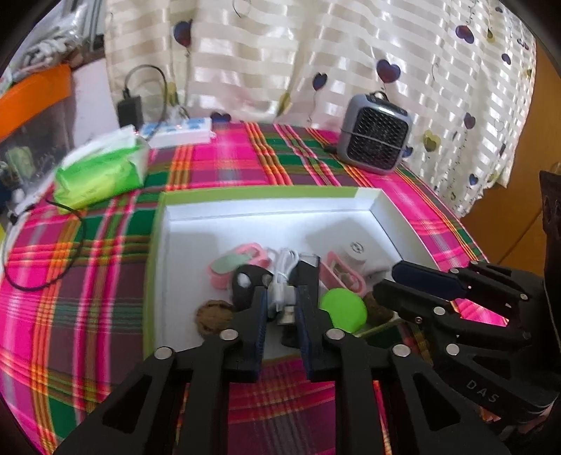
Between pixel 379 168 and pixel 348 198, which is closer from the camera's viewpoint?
pixel 348 198

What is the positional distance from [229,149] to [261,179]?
10.3 cm

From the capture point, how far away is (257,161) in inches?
12.01

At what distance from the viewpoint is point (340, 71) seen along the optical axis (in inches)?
13.93

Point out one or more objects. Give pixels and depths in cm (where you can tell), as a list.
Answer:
- green ball (343, 310): 13.1 cm
- green tissue pack (101, 168): 18.8 cm
- grey fan (374, 136): 30.3 cm
- coiled white cable (284, 280)
- black cable (29, 288)
- power strip (178, 131): 30.0 cm

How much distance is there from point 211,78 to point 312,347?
451mm

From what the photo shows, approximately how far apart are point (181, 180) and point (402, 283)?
0.262 meters

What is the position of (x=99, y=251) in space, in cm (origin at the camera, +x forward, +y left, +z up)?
(15.5, 17.7, -1.3)

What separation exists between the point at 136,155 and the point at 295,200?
0.658 feet

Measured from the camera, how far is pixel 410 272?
13.3cm

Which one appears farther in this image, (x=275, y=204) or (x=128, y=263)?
(x=275, y=204)

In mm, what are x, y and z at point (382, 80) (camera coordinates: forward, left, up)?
(388, -256, 393)

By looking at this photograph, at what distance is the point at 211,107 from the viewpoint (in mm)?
375

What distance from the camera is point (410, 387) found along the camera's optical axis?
1.83 inches

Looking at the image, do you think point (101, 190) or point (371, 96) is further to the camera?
point (371, 96)

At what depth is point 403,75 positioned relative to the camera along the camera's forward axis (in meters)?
0.350

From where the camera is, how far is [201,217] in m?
0.201

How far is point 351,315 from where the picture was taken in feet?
0.423
